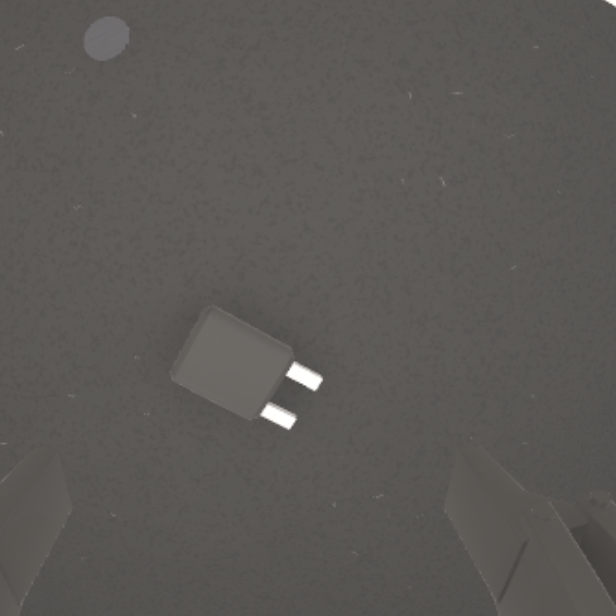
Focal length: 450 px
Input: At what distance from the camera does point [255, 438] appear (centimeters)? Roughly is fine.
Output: 21 cm
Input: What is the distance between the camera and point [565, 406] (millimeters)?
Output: 225 mm
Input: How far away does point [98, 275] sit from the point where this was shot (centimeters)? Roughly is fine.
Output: 18 cm
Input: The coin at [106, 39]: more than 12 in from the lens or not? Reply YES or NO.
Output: NO
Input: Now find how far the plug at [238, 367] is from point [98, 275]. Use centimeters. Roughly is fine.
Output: 7 cm
